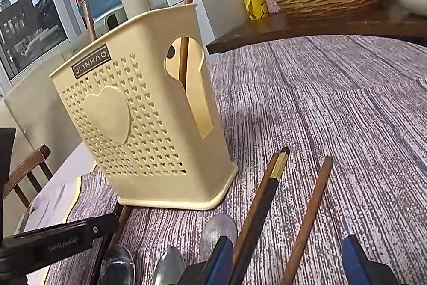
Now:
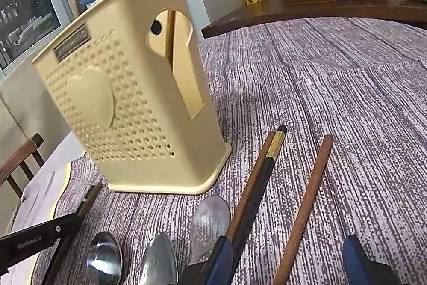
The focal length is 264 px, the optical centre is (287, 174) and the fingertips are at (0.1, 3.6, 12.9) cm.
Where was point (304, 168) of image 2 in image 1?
[305, 188]
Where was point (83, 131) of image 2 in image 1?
[96, 146]
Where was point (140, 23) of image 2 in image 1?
[158, 48]
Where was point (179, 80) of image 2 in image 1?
[192, 102]
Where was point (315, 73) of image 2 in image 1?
[317, 94]
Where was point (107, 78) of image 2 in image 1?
[125, 98]
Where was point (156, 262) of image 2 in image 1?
[168, 275]
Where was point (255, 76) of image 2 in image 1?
[259, 96]
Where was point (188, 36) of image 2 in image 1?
[200, 61]
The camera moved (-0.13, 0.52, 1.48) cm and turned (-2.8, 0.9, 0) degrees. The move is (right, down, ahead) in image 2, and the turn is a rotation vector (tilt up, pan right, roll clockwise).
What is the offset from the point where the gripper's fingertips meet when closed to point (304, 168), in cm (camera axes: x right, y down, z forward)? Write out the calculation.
In image 1: (305, 188)
Lens distortion: small
With the camera's turn undone = (305, 188) rotated by (2.8, -0.9, 0) degrees = (301, 175)
Disparity in y = 175 − 168 = 7 px, too small to triangulate
Estimated depth ≈ 19.6 cm
Right of the camera = (x − centre x) × depth ÷ focal length = (304 − 287) × 19.6 ÷ 264 = 1.3 cm
Down from the camera = (y − centre y) × depth ÷ focal length = (168 − 174) × 19.6 ÷ 264 = -0.4 cm
Offset = (right, down, depth) − fingertips = (1.3, -0.4, 19.6) − (0.1, 3.6, 12.9) = (1.2, -4.0, 6.7) cm
Between the fingers? no
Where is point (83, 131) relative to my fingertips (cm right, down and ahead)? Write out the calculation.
In image 1: (96, 146)
Lens distortion: too large to triangulate
Estimated depth ≈ 16.1 cm
Right of the camera ≈ -16.2 cm
Down from the camera ≈ -3.4 cm
Offset = (right, down, depth) − fingertips = (-16.2, -3.4, 16.1) − (0.1, 3.6, 12.9) = (-16.3, -7.0, 3.2) cm
Between the fingers? no
